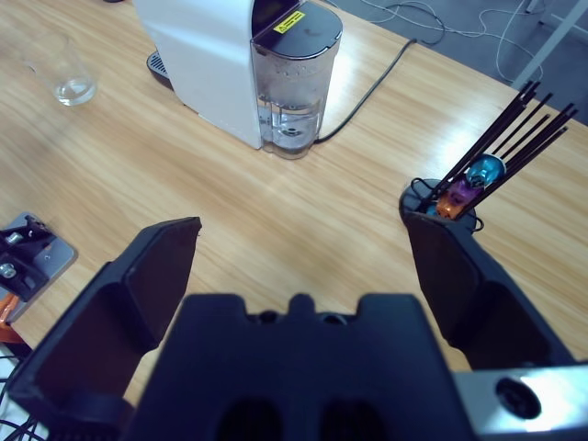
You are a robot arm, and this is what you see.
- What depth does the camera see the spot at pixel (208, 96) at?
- 396 mm
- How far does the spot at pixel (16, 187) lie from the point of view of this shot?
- 385 mm
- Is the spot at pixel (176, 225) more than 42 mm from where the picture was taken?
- Yes
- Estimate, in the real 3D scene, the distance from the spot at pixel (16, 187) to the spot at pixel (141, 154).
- 181 mm
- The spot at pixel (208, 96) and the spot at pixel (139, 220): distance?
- 204 mm
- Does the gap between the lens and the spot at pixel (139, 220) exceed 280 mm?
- Yes
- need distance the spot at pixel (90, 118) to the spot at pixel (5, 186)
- 159 mm
